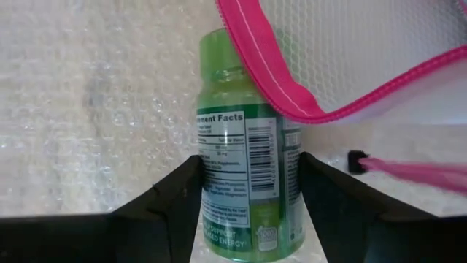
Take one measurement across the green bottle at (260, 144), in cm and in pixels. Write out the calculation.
Physical size: about 4.4 cm
Edge pixels: (198, 148), (300, 142)
Size in the image = sqrt((300 - 198)^2 + (148 - 142)^2) = 102 px
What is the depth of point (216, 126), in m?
0.096
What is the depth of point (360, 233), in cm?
6.2
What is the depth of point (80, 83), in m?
0.140
